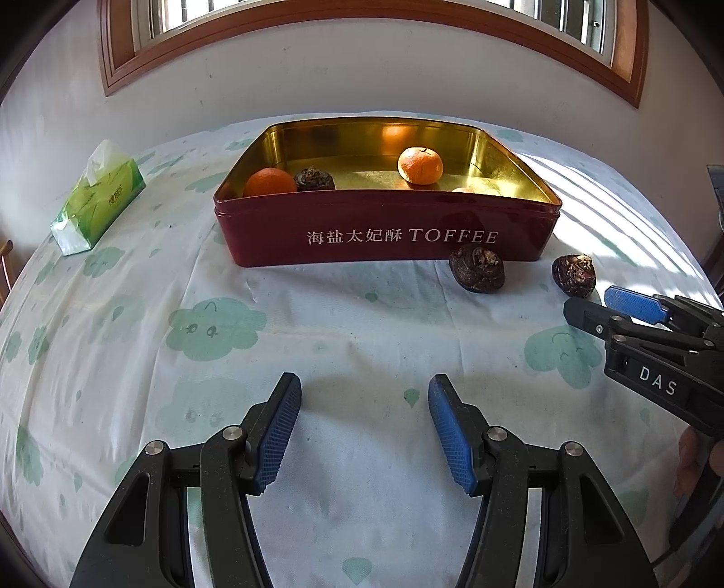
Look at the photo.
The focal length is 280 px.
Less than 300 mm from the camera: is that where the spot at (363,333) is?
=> yes
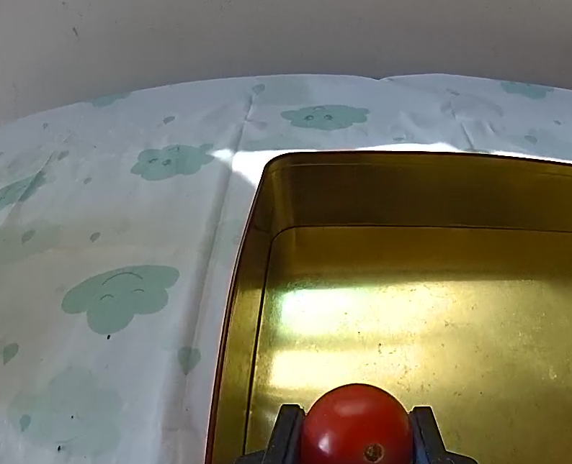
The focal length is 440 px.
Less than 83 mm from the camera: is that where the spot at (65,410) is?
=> no
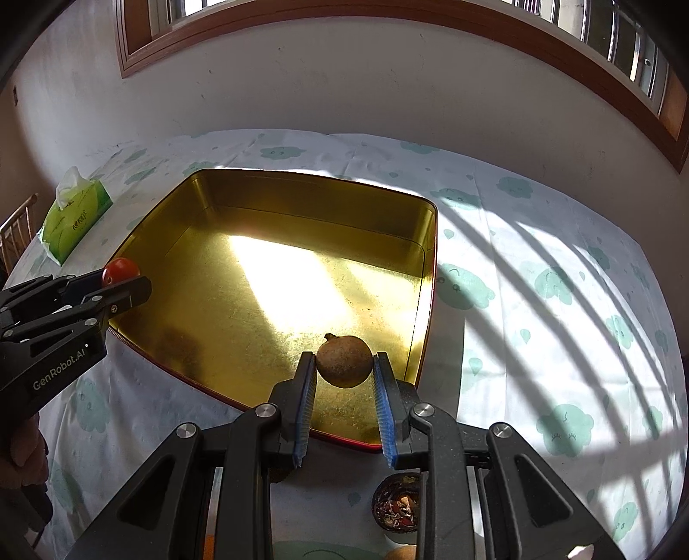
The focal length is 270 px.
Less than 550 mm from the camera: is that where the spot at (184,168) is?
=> yes
